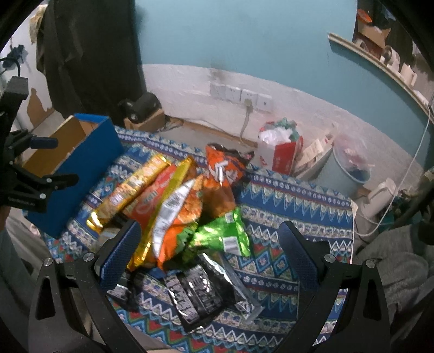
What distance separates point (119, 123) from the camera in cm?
94.5

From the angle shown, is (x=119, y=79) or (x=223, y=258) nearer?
(x=223, y=258)

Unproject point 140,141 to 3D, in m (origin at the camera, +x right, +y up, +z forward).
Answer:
(-0.189, 0.092, 0.421)

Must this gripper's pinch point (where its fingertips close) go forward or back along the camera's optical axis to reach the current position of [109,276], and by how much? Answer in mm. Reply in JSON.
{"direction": "back", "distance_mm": 68}

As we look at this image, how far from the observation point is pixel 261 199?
33.5 cm

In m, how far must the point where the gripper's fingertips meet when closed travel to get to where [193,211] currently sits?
0.12

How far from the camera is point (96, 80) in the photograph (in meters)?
0.63

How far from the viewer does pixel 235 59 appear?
2.086ft

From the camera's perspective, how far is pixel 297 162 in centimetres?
75.2

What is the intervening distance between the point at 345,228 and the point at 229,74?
78.3 centimetres

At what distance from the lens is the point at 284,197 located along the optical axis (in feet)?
1.07

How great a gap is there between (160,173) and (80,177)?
0.640ft

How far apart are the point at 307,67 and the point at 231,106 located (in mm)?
455

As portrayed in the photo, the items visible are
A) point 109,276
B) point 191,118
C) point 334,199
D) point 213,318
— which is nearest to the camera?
point 109,276

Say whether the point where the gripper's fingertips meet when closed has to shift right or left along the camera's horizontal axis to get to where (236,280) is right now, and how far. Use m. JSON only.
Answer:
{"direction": "right", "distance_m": 0.041}

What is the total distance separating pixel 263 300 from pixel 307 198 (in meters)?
0.23

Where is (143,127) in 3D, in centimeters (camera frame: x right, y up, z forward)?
(-41.1, 30.0, 95.1)

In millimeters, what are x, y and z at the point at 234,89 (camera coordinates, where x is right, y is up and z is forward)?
(122, 434, 764)

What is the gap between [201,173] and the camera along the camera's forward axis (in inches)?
14.74

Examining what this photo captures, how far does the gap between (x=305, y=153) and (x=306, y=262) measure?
0.80 metres

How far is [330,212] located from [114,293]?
0.45m

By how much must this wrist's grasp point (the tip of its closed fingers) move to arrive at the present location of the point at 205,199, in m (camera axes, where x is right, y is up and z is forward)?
(-0.009, -0.004, 0.155)

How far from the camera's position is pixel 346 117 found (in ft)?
1.79

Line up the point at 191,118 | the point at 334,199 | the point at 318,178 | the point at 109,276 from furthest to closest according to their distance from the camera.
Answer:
the point at 191,118, the point at 318,178, the point at 334,199, the point at 109,276

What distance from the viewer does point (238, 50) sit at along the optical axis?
0.59m

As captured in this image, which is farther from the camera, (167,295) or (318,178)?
(318,178)

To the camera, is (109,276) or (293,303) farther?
(293,303)
